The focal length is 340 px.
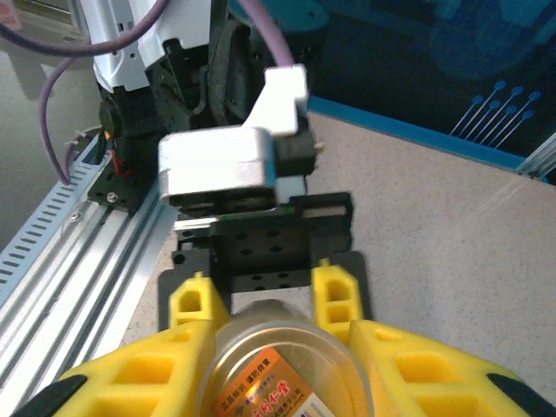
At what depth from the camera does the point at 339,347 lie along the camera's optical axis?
0.077m

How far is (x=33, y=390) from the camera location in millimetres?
332

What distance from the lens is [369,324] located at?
8.5 cm

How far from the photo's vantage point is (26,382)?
13.16 inches

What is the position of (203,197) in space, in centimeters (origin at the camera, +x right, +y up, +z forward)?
(-2.7, 0.5, 12.3)

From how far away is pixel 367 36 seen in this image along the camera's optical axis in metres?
0.620

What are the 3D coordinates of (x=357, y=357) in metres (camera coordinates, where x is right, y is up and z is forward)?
(0.019, -0.036, 0.084)

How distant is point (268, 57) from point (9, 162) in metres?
0.484

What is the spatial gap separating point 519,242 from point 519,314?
147 millimetres

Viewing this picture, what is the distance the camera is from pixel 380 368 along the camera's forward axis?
0.220ft

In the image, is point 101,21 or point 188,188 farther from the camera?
point 101,21

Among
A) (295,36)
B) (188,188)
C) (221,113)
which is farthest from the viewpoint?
(221,113)

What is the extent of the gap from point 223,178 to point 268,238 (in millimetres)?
68

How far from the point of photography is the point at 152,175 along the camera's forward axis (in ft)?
1.647

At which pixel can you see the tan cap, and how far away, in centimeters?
[282, 382], 7.4 centimeters

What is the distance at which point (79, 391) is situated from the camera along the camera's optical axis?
0.190 ft

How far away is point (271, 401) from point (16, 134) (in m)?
0.607

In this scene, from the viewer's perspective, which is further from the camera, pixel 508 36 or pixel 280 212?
pixel 508 36
